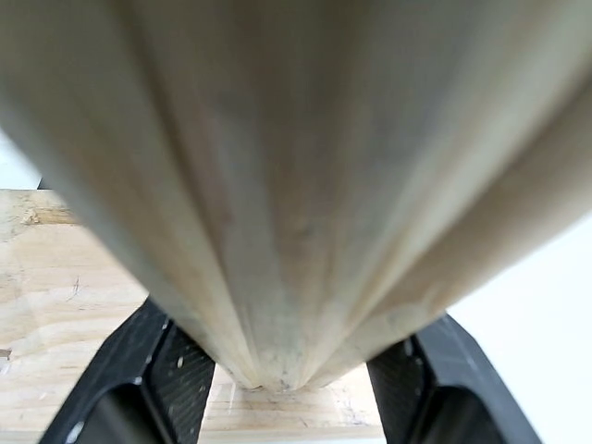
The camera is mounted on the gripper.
Prompt: Please identify which of the point at x=95, y=324 and the point at x=193, y=342 is nearest the camera. Return JSON.
Response: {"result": "point at x=193, y=342"}

Prompt: camera to the point at x=397, y=264 distance pls
Use inches. Return JSON.
Response: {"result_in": 2.0}

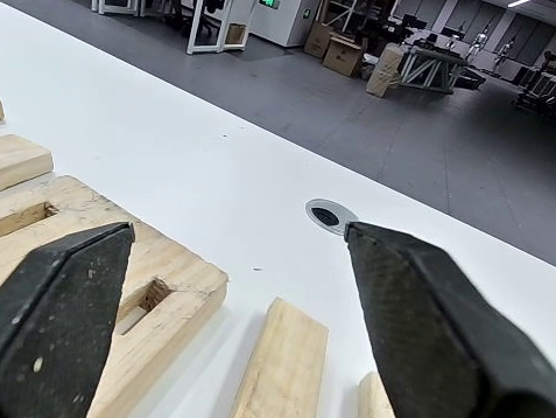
Prompt: Please identify which of the point at x=227, y=413 and the point at x=470, y=284 is nearest the camera. Return JSON.
Response: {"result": "point at x=470, y=284"}

Prompt: camera to the point at x=29, y=123 distance pls
Use inches. Return JSON.
Response: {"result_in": 12.5}

